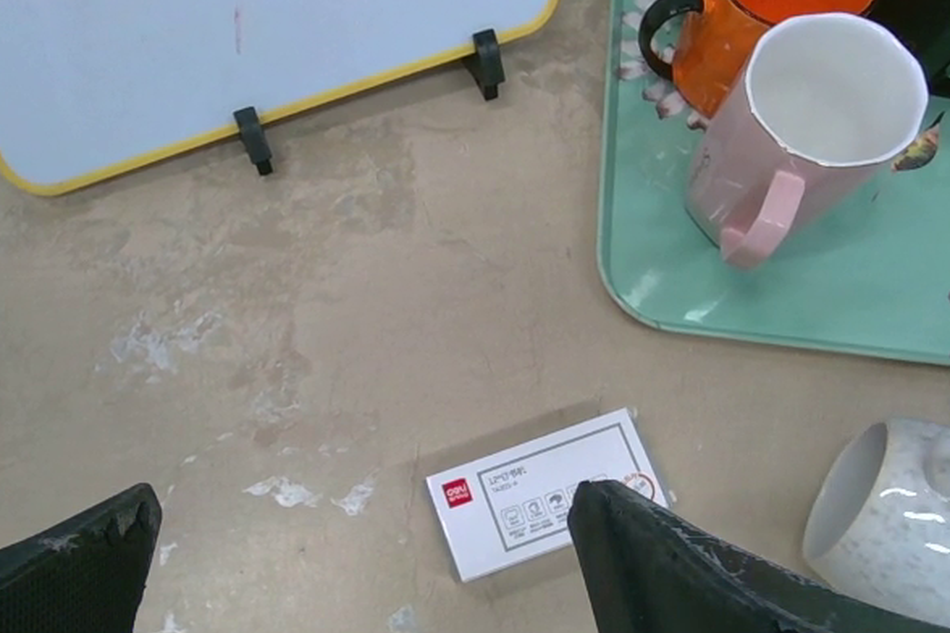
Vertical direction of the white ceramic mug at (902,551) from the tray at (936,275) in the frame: down
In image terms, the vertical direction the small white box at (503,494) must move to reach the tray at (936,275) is up.
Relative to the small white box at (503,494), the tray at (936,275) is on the right in the image.
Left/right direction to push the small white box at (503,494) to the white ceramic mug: right.
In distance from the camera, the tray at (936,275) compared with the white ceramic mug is farther.
